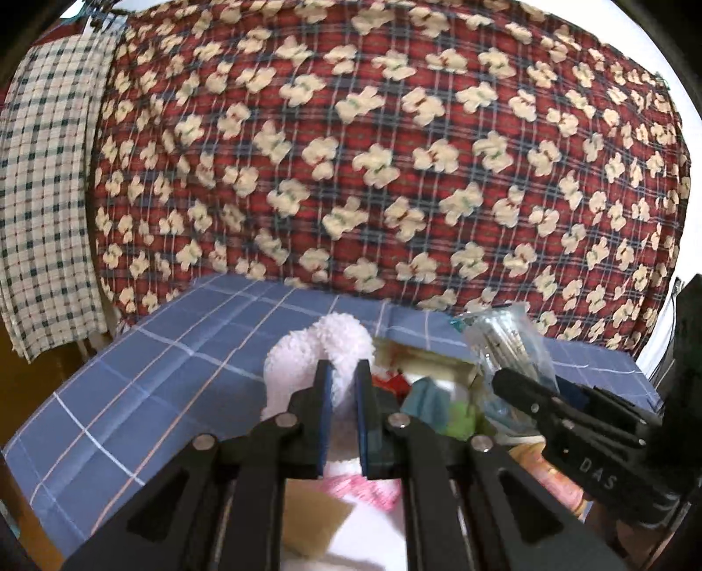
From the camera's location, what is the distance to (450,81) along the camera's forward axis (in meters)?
0.319

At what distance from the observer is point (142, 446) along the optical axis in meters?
0.172

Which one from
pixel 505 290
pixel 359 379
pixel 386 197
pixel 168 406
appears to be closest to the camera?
pixel 359 379

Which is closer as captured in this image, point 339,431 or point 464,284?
point 339,431

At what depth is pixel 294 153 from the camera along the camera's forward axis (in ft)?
1.330

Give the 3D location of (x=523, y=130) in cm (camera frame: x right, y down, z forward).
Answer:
(31.2, -29.3, 31.5)

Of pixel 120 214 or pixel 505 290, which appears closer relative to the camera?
pixel 505 290

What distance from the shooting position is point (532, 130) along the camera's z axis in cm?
31.0

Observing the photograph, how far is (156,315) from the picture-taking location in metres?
0.369

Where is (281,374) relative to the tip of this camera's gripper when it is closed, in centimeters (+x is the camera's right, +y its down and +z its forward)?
(-3.2, 0.3, 0.0)

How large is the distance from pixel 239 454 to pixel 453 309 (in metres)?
0.508

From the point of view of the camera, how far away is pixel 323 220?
1.488ft

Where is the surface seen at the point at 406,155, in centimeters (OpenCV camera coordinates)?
(10.2, -23.4, 38.2)

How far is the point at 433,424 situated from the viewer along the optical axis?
0.215m

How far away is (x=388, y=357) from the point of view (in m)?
0.329

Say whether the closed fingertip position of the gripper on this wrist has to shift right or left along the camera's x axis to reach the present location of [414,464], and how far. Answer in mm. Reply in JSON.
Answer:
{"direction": "right", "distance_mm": 18}

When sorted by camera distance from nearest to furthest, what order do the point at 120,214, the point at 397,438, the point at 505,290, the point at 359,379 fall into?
the point at 397,438 < the point at 359,379 < the point at 505,290 < the point at 120,214

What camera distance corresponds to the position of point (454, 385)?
308 millimetres

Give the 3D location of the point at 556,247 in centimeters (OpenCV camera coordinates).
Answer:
(42.6, -10.5, 40.4)

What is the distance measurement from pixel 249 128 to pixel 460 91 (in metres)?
0.380

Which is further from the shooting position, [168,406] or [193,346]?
[193,346]

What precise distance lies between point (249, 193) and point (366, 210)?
0.712ft

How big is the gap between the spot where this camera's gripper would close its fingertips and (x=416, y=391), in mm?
140

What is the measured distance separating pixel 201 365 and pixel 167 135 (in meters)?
0.503

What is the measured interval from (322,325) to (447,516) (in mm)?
105

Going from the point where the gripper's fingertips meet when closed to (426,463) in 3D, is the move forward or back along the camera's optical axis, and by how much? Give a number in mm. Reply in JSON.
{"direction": "back", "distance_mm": 73}

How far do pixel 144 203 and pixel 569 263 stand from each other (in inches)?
39.60
